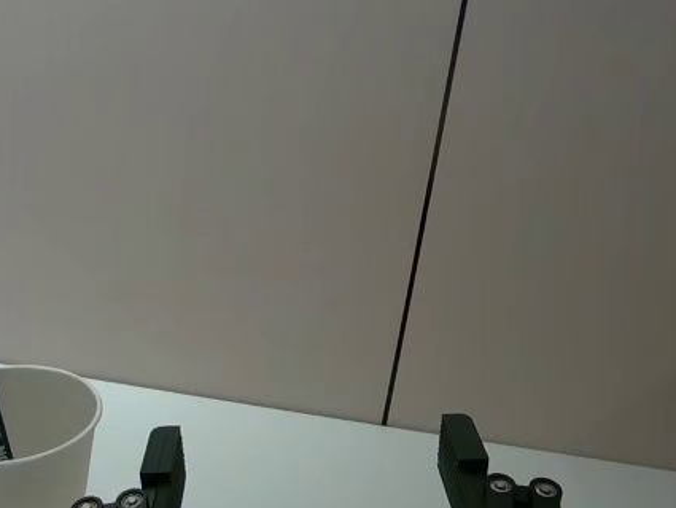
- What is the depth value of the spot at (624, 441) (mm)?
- 534 mm.
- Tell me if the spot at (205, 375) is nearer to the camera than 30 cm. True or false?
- False.
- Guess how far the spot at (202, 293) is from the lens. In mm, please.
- 512 mm.
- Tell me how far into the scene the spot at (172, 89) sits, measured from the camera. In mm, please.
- 463 mm.
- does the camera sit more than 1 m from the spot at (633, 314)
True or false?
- False.
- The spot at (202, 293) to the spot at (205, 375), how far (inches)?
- 2.9 in.
